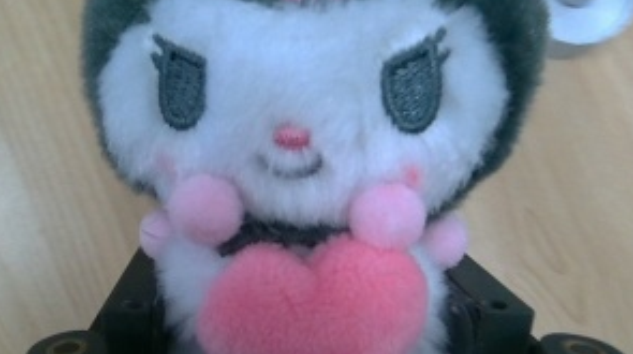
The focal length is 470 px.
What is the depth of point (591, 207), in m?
0.23
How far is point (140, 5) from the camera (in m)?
0.07
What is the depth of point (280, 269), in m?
0.07
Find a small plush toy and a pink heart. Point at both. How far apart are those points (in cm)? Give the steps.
Small plush toy: pixel (312, 104), depth ≈ 6.4 cm
Pink heart: pixel (312, 322), depth ≈ 6.5 cm
Offset across the image ≈ 3.0 cm
Depth offset = 6.5 - 6.4 = 0.1 cm
Total distance = sqrt(offset across the image^2 + depth offset^2) = sqrt(3.0^2 + 0.1^2) = 3.0 cm
